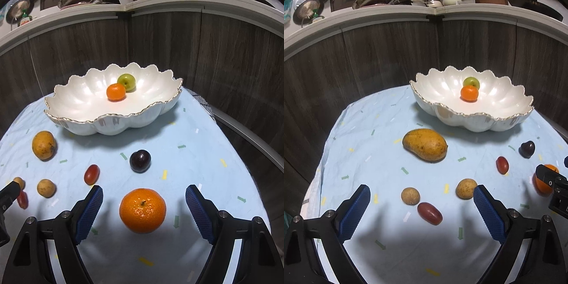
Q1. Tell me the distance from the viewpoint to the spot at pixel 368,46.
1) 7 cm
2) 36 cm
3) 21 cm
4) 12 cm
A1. 2)

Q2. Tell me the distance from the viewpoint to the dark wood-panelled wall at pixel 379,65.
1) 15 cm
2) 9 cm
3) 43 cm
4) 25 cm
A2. 3)

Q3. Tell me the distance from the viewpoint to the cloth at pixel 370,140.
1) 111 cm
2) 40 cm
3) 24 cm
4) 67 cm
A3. 3)

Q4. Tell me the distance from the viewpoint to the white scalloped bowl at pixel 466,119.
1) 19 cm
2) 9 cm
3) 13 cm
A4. 1)

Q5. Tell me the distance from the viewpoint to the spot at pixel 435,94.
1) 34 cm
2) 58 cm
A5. 1)

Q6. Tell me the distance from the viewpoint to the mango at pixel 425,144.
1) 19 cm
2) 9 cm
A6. 1)

